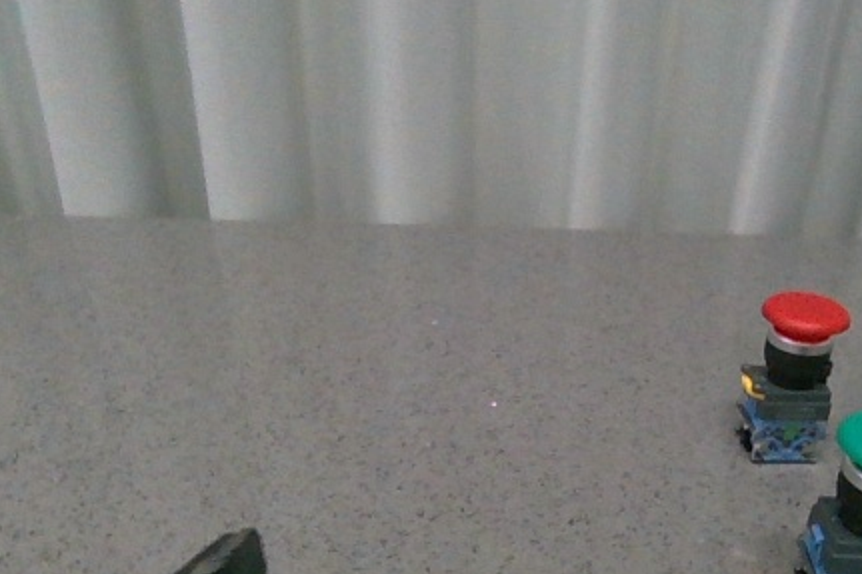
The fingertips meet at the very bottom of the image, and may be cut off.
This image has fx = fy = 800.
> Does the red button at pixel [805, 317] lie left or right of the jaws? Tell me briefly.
Easy: right.
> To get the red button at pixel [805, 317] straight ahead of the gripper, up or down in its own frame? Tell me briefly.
It's down in the gripper's frame.
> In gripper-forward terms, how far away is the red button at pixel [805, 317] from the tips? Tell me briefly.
Around 9 inches to go.
